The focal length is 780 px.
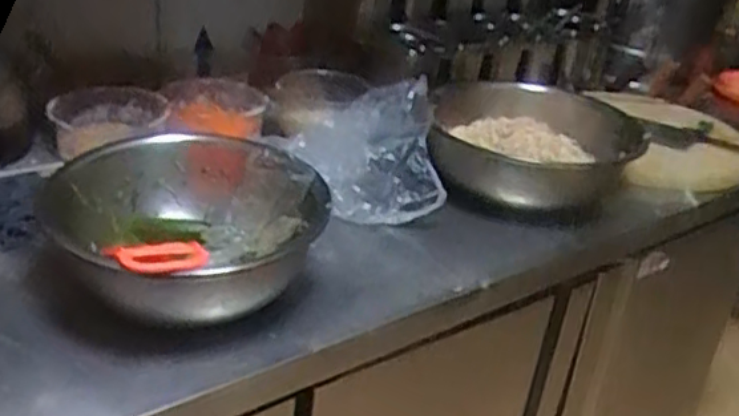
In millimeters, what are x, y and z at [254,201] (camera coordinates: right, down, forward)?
(-155, -9, 1048)

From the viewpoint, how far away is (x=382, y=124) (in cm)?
134.0

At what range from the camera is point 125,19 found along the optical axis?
1500 millimetres

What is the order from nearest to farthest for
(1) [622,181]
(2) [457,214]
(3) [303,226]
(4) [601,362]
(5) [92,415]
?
(5) [92,415] < (3) [303,226] < (2) [457,214] < (1) [622,181] < (4) [601,362]

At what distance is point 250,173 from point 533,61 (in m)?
1.03

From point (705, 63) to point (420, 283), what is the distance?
110.2cm

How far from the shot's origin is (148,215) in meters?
1.07

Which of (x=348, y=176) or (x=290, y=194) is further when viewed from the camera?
(x=348, y=176)

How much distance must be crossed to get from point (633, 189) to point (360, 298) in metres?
0.59

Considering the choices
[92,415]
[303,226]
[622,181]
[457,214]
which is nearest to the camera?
[92,415]

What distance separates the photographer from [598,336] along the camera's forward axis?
1582mm

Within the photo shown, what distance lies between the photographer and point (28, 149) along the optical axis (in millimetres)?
1211

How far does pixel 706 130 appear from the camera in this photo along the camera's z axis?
1544 millimetres

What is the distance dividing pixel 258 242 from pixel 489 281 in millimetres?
337

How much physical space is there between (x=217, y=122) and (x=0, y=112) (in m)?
0.34

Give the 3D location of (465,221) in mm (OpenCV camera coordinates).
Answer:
(147, 20, 1181)

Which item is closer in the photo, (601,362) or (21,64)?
(21,64)

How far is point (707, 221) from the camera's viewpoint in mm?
1385

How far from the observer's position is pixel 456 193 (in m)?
1.34

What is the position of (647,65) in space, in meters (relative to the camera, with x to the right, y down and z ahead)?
(0.681, -0.348, 1.895)

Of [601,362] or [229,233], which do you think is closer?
[229,233]

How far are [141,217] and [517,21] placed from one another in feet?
3.48

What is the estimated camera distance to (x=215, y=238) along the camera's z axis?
1.04 m
